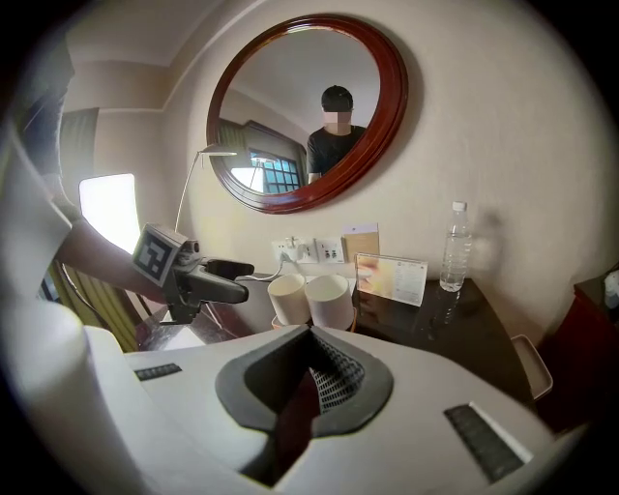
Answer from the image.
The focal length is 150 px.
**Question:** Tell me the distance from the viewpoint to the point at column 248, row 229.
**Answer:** 23.4 inches.

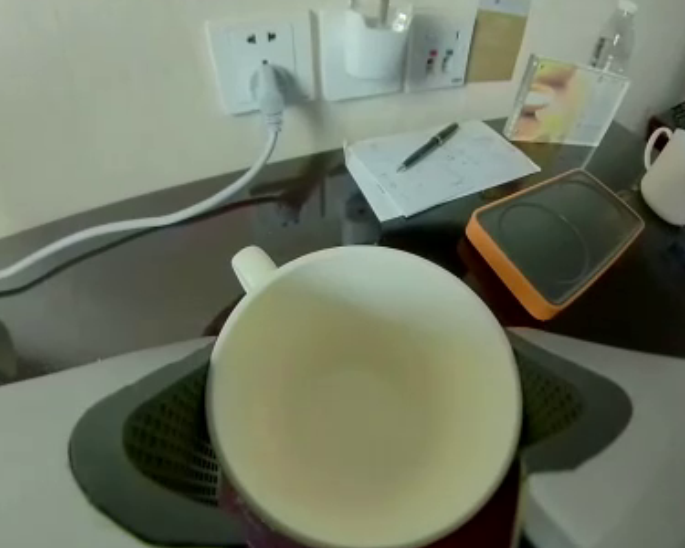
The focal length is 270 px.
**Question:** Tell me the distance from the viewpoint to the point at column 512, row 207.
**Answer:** 7.8 inches.

